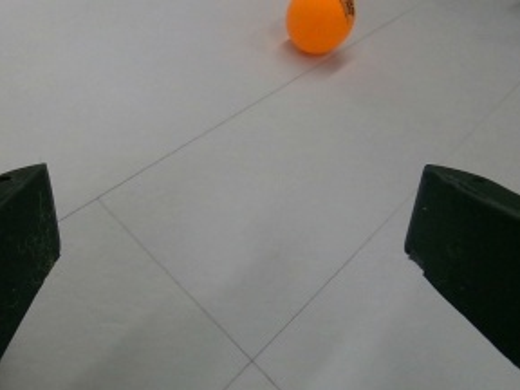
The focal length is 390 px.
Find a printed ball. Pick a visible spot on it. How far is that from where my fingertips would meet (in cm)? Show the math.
Where the fingertips would meet: at (224, 199), depth ≈ 10.8 cm
Printed ball: at (320, 24), depth ≈ 22.1 cm
Ahead = object depth − fingertip depth = 22.1 − 10.8 = 11.3 cm
Right of the fingertips ≈ 5.9 cm
Down from the fingertips ≈ -10.5 cm
Straight-line distance = √(ahead² + right² + down²) = √(11.3² + 5.9² + (-10.5)²) = 16.5 cm
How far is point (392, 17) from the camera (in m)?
0.29
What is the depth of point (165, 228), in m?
0.16
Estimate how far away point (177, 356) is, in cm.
13.4
